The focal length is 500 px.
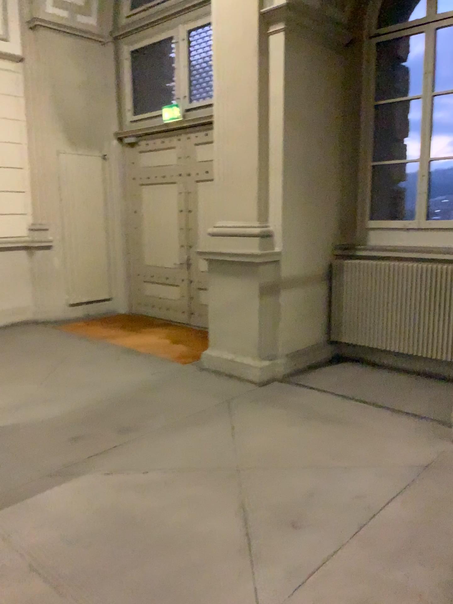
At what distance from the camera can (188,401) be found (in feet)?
14.8

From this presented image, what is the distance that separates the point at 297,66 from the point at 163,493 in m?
4.00

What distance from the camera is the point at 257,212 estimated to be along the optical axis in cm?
495

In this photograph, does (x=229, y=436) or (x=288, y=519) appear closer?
(x=288, y=519)

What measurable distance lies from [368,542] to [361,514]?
25cm

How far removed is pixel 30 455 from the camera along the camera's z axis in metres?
3.50

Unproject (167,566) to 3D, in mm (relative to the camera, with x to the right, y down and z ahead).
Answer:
(-277, 1297, 2406)

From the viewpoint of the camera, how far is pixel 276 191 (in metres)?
4.85

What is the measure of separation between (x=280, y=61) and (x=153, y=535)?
4103 millimetres

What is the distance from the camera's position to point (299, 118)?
498cm

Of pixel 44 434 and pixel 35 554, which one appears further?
pixel 44 434

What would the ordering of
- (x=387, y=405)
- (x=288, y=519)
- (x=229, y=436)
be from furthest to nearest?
(x=387, y=405)
(x=229, y=436)
(x=288, y=519)

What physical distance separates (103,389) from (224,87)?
3144mm

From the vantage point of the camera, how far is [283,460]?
344 cm

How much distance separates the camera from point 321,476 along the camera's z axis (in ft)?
10.5

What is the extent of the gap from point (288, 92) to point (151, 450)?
345 cm

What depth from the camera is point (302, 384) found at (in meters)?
4.95

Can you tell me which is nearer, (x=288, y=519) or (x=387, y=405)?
(x=288, y=519)

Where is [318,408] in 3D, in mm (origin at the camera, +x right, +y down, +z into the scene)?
(806, 977, 4352)

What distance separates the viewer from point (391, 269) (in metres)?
4.99

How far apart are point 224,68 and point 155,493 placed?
3.89m

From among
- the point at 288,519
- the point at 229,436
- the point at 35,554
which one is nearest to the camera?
the point at 35,554

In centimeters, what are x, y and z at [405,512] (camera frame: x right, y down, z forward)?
(102, 122, 283)
